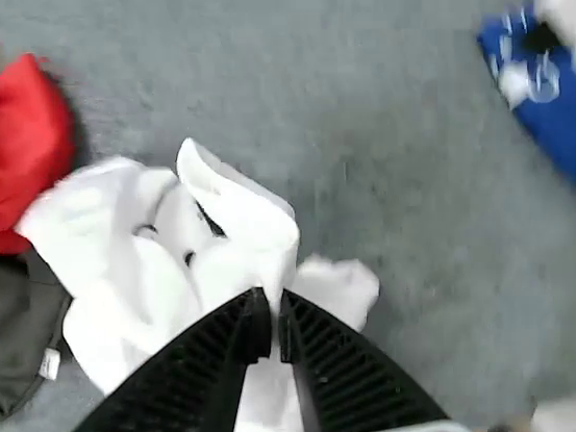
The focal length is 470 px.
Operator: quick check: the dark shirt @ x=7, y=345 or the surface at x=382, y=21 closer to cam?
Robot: the dark shirt @ x=7, y=345
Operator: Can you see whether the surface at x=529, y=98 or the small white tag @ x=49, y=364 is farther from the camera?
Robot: the surface at x=529, y=98
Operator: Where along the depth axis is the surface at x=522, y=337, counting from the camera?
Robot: 315 millimetres
